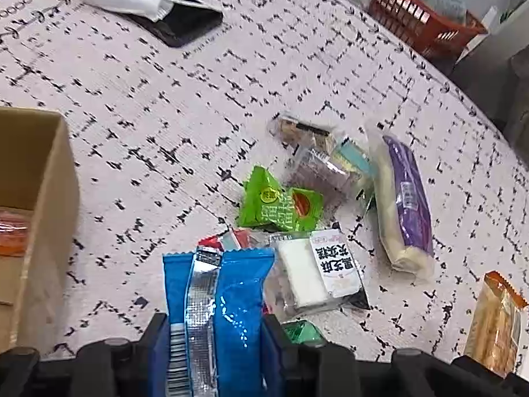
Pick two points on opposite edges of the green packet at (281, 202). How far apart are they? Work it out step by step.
Real size ≈ 6.1 cm
Opposite edges: (243, 194), (322, 211)
Size in the image = √((322 - 243)² + (211 - 194)²) = 81 px
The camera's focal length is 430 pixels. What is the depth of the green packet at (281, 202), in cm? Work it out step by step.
Distance from the camera = focal length · real size / size in the image = 430 · 6.1 / 81 = 32.4 cm
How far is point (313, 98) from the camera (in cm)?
40.6
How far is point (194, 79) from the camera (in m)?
0.371
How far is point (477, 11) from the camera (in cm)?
71.8
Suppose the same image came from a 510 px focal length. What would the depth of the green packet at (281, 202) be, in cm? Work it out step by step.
Distance from the camera = focal length · real size / size in the image = 510 · 6.1 / 81 = 38.4 cm
